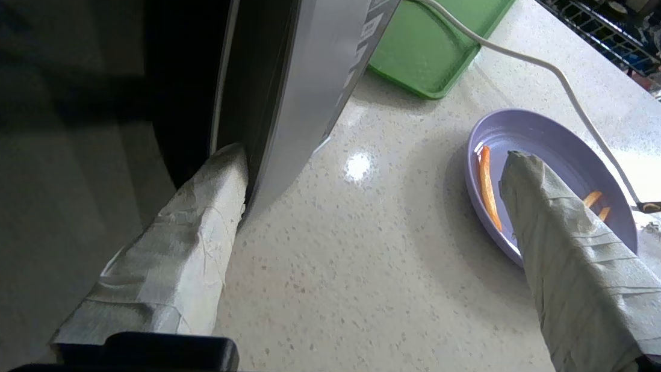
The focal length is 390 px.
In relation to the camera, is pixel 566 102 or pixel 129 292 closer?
pixel 129 292

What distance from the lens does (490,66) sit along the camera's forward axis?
1.380 ft

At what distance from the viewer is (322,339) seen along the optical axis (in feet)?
0.734

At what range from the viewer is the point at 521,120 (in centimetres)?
39.5

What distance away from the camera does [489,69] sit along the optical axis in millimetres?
417

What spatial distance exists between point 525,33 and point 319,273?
450 millimetres

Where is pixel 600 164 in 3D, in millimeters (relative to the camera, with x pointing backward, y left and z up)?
(-409, -293, 23)

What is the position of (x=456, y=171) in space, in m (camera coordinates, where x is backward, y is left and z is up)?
(-0.328, -0.108, 0.013)

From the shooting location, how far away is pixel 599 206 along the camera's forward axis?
0.404m

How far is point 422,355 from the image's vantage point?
24.9 centimetres

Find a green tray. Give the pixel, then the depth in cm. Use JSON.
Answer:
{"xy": [440, 27], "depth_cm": 42.5}

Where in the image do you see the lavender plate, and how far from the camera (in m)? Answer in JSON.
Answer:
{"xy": [555, 148], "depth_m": 0.416}

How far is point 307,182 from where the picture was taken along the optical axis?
0.273 metres

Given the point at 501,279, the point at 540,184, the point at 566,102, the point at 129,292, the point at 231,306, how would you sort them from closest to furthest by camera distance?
the point at 129,292 < the point at 540,184 < the point at 231,306 < the point at 501,279 < the point at 566,102

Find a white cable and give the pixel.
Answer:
[532, 60]

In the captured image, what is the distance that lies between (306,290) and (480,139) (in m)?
0.237

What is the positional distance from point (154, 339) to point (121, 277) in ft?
0.057

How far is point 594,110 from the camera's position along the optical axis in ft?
1.585

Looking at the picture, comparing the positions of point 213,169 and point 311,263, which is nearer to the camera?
point 213,169

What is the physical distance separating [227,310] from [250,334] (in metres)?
0.018
